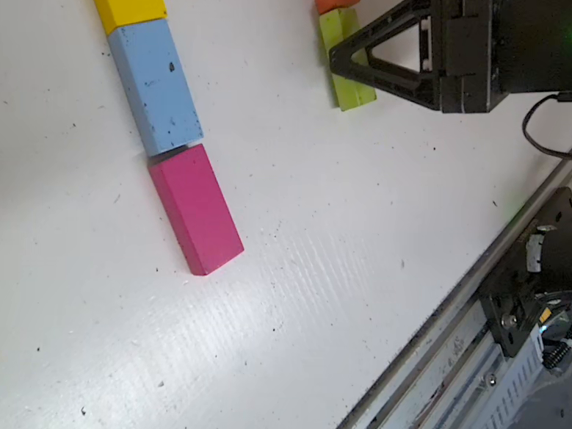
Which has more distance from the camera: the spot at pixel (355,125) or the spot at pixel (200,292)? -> spot at pixel (355,125)
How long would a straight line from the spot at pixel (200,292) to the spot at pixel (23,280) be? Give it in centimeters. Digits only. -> 9.0
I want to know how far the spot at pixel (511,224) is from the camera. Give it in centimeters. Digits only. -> 48.2
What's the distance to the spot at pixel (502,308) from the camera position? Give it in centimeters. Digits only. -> 43.9
